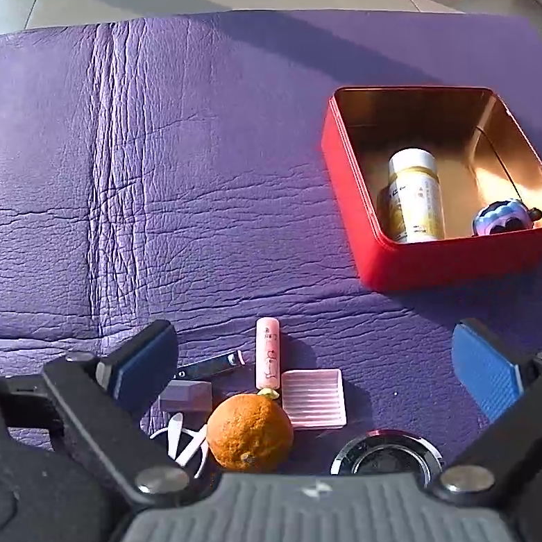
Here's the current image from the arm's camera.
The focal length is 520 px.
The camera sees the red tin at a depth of 39 cm.
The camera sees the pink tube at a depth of 35 cm.
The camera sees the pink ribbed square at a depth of 35 cm.
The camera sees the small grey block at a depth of 33 cm.
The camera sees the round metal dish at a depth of 30 cm.
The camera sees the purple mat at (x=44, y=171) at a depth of 45 cm.
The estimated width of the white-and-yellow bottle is 4 cm.
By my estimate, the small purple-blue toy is 41 cm from the camera.
